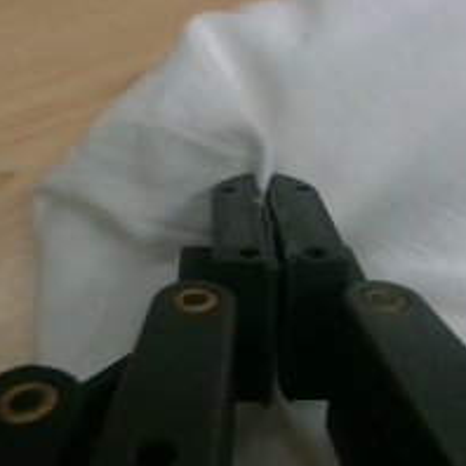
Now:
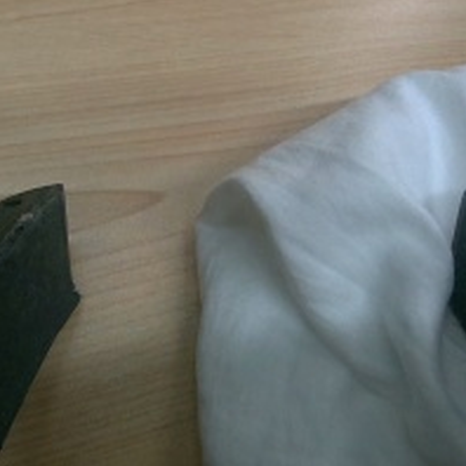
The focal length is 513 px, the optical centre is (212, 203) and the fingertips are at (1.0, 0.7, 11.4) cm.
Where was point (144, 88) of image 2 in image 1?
out of view
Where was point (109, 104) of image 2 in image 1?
out of view
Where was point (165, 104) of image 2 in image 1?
[11, 95]
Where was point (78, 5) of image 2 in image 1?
out of view
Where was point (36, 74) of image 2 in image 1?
out of view
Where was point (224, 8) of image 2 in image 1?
out of view
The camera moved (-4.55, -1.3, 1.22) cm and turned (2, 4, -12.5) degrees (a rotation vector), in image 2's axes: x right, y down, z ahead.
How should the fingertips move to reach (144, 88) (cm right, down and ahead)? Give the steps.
Match in image 1: out of view, so can't triangulate
Depth by eye ≈ 12.5 cm
Right of the camera = (x − centre x) × depth ÷ focal length = (144 − 212) × 12.5 ÷ 513 = -1.7 cm
Down from the camera = (y − centre y) × depth ÷ focal length = (88 − 203) × 12.5 ÷ 513 = -2.8 cm
From the fingertips = (right, down, depth) − fingertips = (-1.7, -2.8, 12.5) − (1.0, 0.7, 11.4) = (-2.7, -3.5, 1.1) cm
Between the fingers? no
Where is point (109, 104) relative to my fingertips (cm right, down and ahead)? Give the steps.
Match in image 1: out of view, so can't triangulate
Depth by eye ≈ 12.1 cm
Right of the camera = (x − centre x) × depth ÷ focal length = (109 − 212) × 12.1 ÷ 513 = -2.4 cm
Down from the camera = (y − centre y) × depth ÷ focal length = (104 − 203) × 12.1 ÷ 513 = -2.3 cm
From the fingertips = (right, down, depth) − fingertips = (-2.4, -2.3, 12.1) − (1.0, 0.7, 11.4) = (-3.4, -3.0, 0.7) cm
Between the fingers? no
